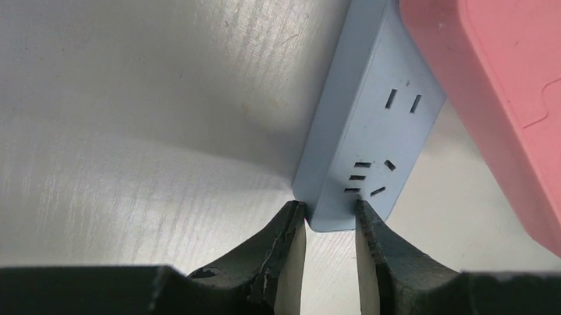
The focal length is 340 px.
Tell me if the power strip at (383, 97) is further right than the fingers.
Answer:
Yes.
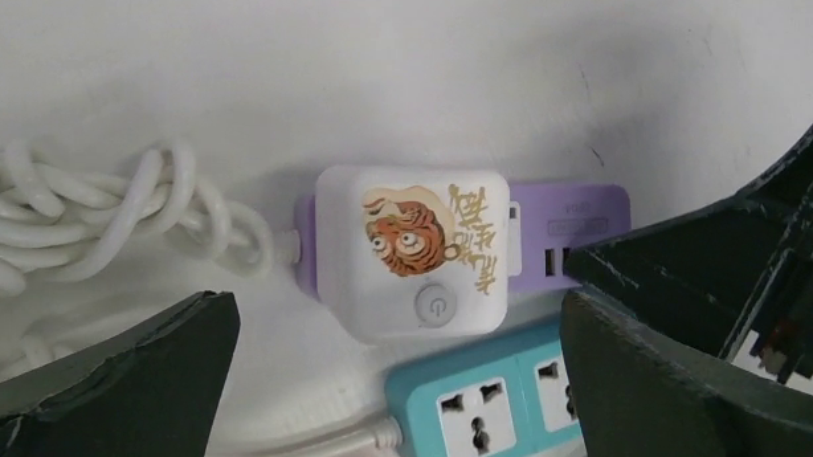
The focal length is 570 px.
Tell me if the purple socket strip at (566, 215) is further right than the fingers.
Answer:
Yes.
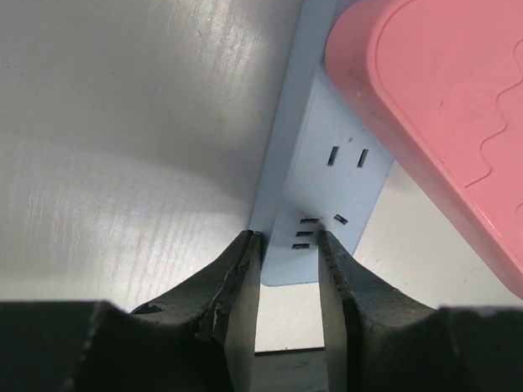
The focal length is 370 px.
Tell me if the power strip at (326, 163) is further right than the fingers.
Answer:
Yes.
